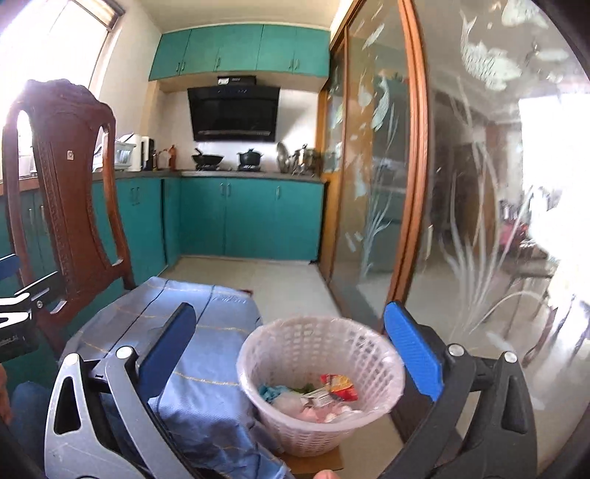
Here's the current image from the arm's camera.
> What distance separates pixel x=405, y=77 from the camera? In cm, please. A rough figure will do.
64 cm
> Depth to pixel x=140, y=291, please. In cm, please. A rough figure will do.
56 cm
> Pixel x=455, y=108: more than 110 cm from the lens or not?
no
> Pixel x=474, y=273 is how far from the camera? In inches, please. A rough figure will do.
16 in
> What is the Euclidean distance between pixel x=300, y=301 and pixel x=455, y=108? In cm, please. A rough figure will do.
138 cm
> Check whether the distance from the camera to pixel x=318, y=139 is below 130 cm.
no
